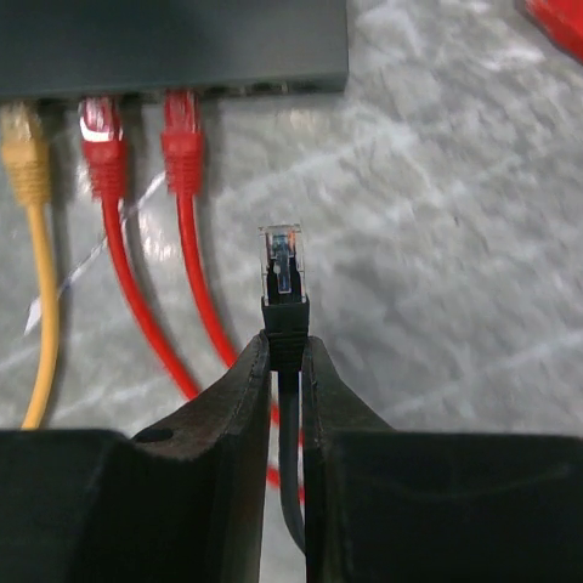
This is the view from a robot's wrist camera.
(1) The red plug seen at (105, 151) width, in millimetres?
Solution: about 14 mm
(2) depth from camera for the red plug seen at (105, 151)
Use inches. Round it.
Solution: about 6 in
